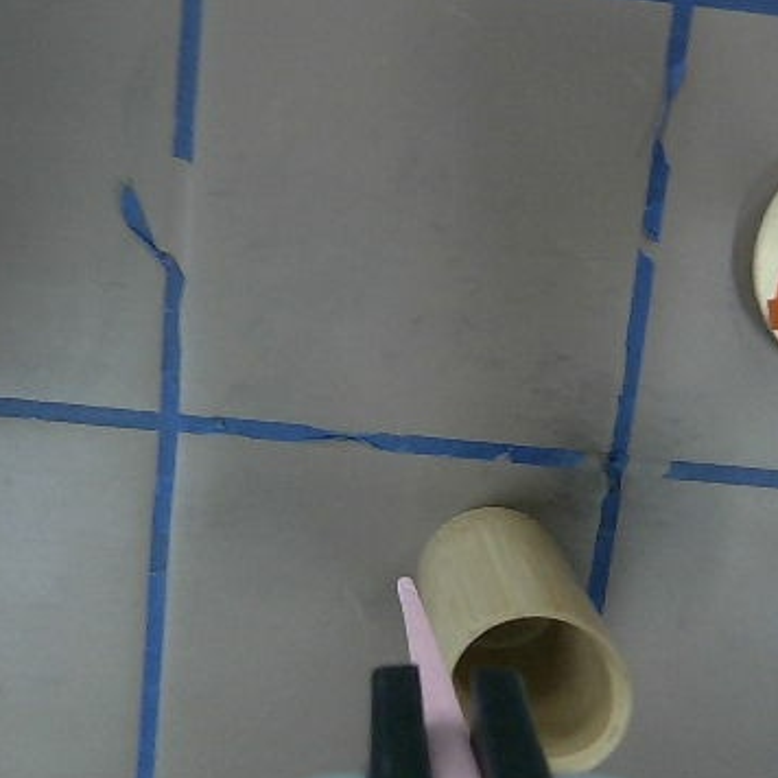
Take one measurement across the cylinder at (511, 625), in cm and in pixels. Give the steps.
Actual size ~ 13.7 cm
Edge pixels: (456, 519), (586, 767)
Size in the image = sqrt((586 - 456)**2 + (767 - 519)**2) = 280 px
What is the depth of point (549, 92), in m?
0.496
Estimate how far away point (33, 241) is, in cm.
50.4
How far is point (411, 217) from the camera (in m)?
0.506
